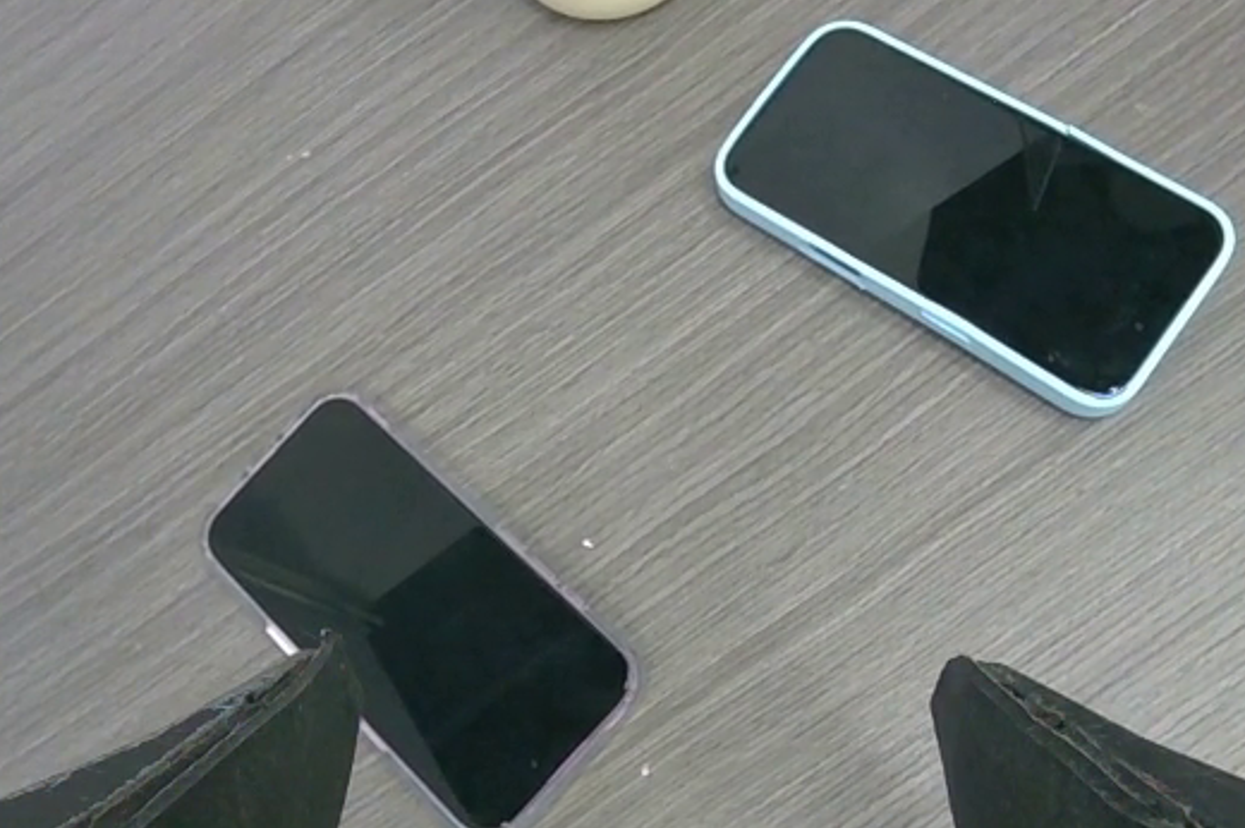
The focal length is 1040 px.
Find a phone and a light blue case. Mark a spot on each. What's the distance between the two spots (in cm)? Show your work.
Phone: at (992, 221), depth ≈ 31.7 cm
Light blue case: at (1085, 403), depth ≈ 29.9 cm
Gap across the image ≈ 6.2 cm
Depth gap = 31.7 - 29.9 = 1.8 cm
Total distance = √(gap across the image² + depth gap²) = √(6.2² + 1.8²) = 6.5 cm
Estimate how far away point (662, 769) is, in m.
0.310
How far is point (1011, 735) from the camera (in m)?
0.120
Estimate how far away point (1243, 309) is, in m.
0.309
